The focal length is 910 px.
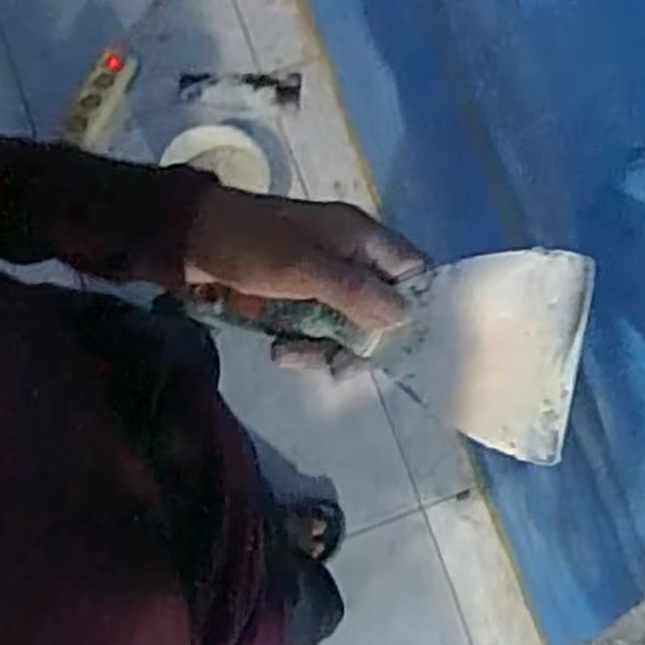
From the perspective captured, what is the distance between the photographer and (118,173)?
17.69 inches

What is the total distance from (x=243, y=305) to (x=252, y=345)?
1033mm

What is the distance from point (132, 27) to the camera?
1.749 metres

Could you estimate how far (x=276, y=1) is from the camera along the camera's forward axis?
66.53 inches

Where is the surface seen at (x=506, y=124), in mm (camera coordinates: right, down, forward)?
(235, -253, 1144)

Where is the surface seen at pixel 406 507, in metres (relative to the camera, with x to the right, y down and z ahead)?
(0.138, 0.299, 1.459)

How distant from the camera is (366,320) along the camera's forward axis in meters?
0.425

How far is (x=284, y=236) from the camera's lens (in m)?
0.428

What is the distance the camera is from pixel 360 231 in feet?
1.398

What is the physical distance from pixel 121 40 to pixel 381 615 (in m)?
1.130

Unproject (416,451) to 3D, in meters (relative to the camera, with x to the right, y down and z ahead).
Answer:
(0.152, 0.209, 1.456)

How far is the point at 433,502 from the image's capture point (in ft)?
4.805

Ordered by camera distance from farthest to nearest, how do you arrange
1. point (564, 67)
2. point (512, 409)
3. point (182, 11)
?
point (182, 11) > point (564, 67) > point (512, 409)

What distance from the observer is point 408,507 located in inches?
57.42

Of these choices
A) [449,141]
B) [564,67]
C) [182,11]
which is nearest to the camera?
[564,67]

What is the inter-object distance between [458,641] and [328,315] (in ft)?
3.742

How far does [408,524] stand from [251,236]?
3.615ft

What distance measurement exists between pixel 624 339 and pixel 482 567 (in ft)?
3.053

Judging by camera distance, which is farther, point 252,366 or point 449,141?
point 252,366

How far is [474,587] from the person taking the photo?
1438 mm

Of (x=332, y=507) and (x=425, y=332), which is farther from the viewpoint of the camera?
(x=332, y=507)

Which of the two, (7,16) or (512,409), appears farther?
(7,16)

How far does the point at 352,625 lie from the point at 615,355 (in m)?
1.006
